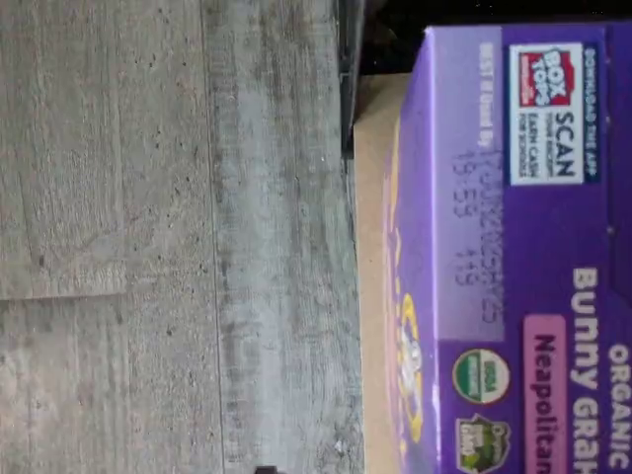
depth reading for the bottom shelf @ (371, 295) (cm): 31.1
distance camera to the purple box @ (513, 247) (cm): 10.6
closest between pixel (434, 240) and pixel (114, 289): pixel (434, 240)
viewer distance to pixel (196, 16) (cm): 38.2
pixel (582, 385) camera depth (cm): 10.5
pixel (379, 296) distance to camera (cm): 30.9
pixel (505, 287) or pixel (89, 16) farther away: pixel (89, 16)
